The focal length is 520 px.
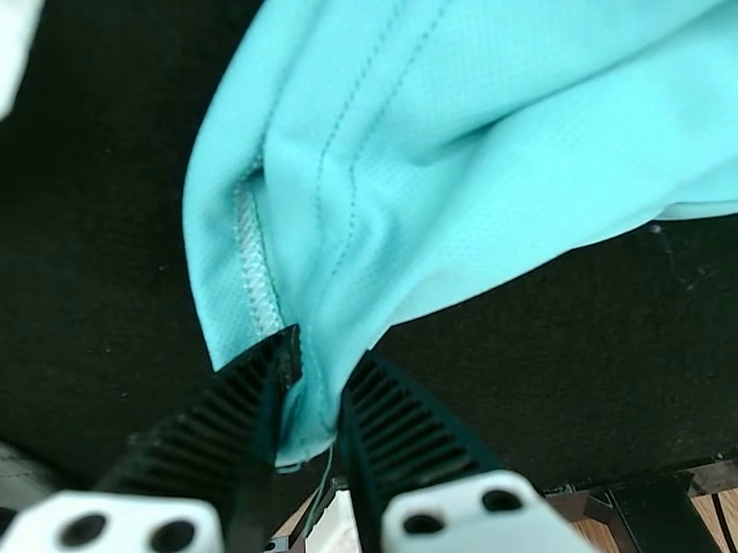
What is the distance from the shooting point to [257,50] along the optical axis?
11.4cm

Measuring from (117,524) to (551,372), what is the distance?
17.9 cm

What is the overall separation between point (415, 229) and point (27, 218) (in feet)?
0.34

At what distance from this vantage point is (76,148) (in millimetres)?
131

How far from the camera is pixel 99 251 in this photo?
14.8 cm

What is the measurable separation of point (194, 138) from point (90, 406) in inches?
4.19

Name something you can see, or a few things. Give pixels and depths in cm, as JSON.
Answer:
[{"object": "shirt", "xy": [460, 151], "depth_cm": 13.1}]

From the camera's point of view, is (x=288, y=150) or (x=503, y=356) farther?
(x=503, y=356)

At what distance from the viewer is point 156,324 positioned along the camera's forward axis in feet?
0.54

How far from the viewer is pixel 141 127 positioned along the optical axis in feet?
0.42

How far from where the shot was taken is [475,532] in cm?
7.3

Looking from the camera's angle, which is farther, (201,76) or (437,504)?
(201,76)

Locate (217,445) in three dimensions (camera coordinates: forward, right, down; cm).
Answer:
(9.3, -2.5, 3.1)

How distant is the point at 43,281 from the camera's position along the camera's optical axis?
152 mm

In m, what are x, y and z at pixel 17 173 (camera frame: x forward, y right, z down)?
(0.133, -0.086, -0.024)

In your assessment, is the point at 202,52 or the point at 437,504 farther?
the point at 202,52

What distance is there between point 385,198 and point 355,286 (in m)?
0.02

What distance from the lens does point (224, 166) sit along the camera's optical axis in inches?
4.79
